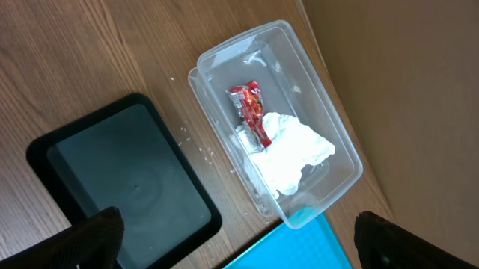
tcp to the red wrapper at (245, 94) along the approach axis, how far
38.1 centimeters
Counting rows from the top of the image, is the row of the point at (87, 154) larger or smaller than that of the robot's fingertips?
smaller
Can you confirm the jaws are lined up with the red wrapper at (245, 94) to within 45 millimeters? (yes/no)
no
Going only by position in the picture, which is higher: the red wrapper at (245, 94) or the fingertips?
the red wrapper at (245, 94)
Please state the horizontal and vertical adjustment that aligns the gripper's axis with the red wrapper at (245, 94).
right 0.8 centimeters; down 6.2 centimeters
